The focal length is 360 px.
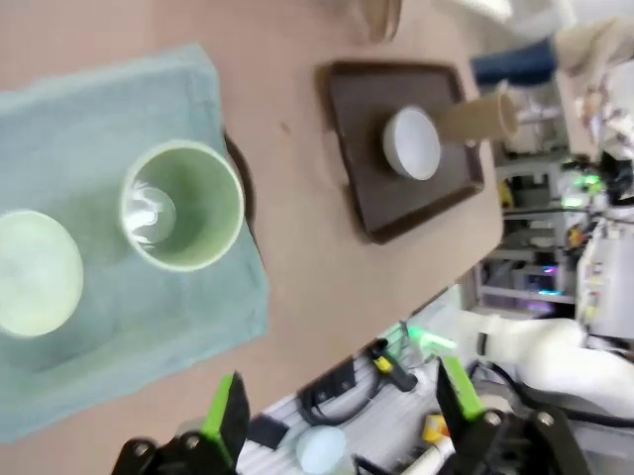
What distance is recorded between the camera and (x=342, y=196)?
0.509 metres

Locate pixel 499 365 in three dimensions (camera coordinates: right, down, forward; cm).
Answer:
(44.2, 28.1, 72.7)

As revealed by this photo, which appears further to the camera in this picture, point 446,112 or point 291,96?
point 446,112

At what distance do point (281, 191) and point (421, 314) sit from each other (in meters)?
0.611

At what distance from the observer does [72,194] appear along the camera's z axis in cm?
30.6

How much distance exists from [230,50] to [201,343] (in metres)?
0.357

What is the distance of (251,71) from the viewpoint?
1.338ft

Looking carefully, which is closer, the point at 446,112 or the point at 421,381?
the point at 446,112

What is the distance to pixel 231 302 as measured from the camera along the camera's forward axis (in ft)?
1.356

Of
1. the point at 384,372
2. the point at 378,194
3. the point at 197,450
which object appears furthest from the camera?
the point at 384,372

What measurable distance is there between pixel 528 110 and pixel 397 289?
1.964m

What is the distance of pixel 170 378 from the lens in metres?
0.392

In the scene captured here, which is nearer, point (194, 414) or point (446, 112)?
point (194, 414)

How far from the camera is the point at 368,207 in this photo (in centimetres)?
52.8

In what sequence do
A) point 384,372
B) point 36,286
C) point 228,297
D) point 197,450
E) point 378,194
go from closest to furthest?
point 197,450 → point 36,286 → point 228,297 → point 378,194 → point 384,372

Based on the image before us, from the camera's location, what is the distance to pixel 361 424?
31.52 inches

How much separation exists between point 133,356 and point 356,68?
49.3cm

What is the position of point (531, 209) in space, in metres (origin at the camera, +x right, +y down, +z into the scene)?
(1.454, -0.236, 2.052)

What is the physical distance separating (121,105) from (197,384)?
0.344m

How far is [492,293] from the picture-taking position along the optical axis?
7.831 feet

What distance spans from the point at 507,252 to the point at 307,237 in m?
2.127

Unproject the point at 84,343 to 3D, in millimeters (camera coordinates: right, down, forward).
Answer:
(-236, 104, 316)

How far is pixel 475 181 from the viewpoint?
71.4cm
